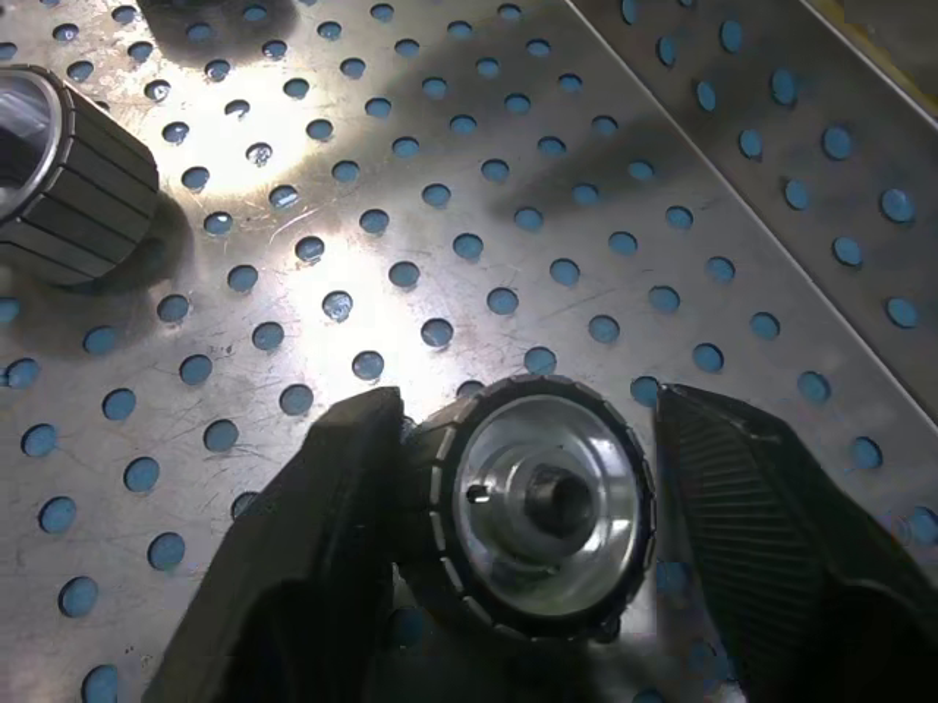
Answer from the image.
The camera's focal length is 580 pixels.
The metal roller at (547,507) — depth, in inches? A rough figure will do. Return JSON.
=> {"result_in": 3}
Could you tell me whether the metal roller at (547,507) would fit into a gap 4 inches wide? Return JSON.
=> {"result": true}
